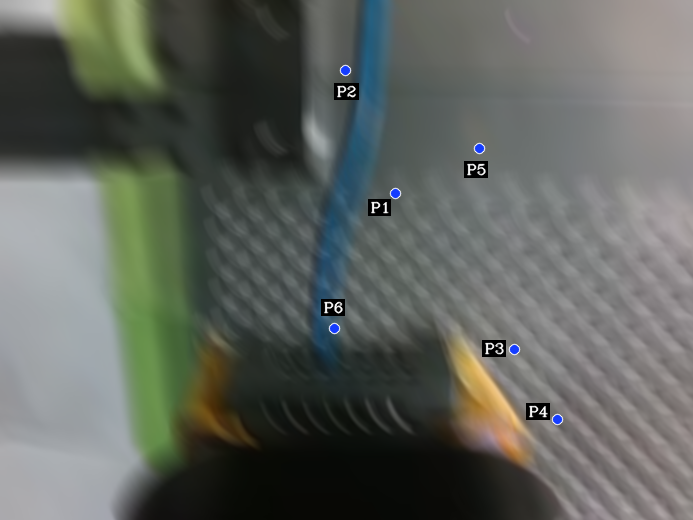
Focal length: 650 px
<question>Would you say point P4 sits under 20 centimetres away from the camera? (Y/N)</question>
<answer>N</answer>
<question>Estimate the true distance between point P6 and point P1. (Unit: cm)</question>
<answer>It comes to 9.3 centimetres.</answer>
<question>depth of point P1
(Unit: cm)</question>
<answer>Roughly 36.9 centimetres from the viewpoint.</answer>
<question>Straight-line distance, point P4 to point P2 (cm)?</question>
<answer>Somewhere around 23.9 centimetres.</answer>
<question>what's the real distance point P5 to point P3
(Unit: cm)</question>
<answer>It comes to 12.1 centimetres.</answer>
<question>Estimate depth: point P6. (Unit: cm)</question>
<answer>The camera is 40.2 centimetres from point P6.</answer>
